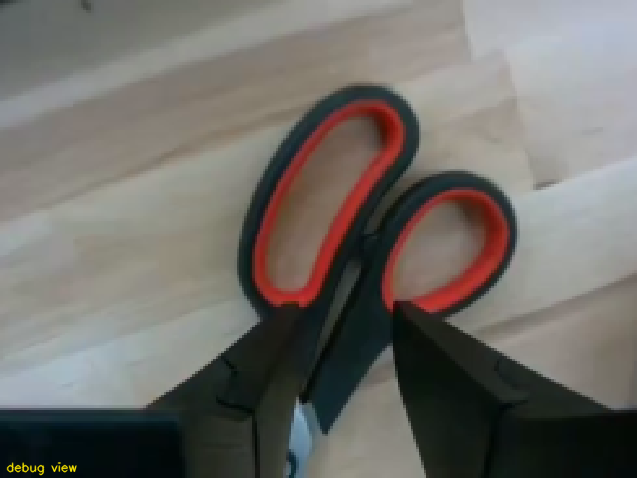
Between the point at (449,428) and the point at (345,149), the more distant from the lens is the point at (345,149).
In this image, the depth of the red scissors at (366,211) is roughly 12.6 centimeters.
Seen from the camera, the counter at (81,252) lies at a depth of 12.7 centimeters.
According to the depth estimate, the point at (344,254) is 12.8 centimeters from the camera.
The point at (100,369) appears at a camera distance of 13.3 centimeters.
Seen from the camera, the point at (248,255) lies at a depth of 12.5 centimeters.
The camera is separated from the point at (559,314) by 14.4 centimeters.
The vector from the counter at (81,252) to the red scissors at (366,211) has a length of 8.6 centimeters.
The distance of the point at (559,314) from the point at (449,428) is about 9.1 centimeters.
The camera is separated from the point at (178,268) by 13.0 centimeters.
